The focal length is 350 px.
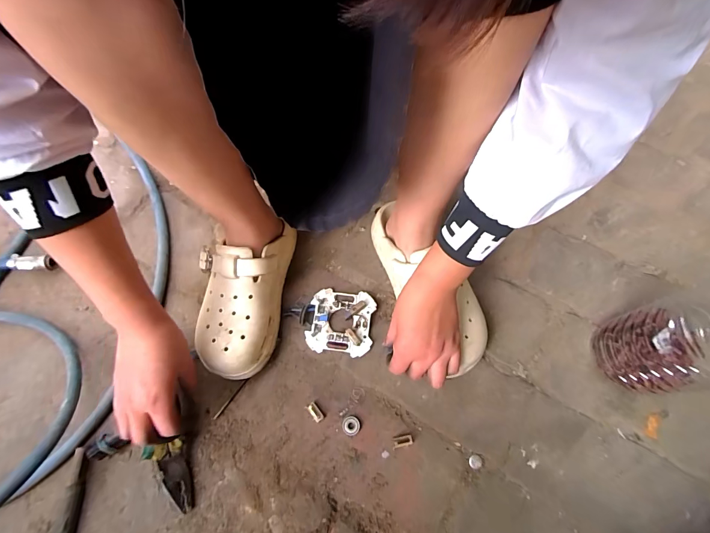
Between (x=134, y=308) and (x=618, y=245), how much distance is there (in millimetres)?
642

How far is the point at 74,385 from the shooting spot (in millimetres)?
433

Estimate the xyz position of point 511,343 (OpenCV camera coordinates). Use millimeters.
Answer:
(211, 104, 471)

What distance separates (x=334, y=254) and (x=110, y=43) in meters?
0.368

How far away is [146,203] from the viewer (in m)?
0.571

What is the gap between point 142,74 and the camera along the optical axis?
0.223 m

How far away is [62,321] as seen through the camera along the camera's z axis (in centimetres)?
50.3

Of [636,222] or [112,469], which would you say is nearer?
[112,469]

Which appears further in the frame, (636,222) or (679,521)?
(636,222)

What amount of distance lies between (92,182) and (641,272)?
678 millimetres

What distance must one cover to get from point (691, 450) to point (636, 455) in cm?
6.1

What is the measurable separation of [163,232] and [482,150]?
0.474m

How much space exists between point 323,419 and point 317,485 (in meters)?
0.073

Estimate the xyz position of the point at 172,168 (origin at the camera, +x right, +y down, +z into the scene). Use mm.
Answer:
(-163, -87, 311)

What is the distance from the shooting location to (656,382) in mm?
389

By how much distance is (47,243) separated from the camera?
304 millimetres

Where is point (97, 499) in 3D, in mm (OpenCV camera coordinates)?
(-307, 277, 416)

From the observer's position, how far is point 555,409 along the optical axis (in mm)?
441

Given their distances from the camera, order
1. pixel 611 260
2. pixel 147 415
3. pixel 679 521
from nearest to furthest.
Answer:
pixel 147 415, pixel 679 521, pixel 611 260

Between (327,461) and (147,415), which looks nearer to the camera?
(147,415)

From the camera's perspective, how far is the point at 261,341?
17.39 inches

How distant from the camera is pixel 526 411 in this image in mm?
441

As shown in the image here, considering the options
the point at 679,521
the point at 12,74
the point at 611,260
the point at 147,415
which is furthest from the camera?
the point at 611,260
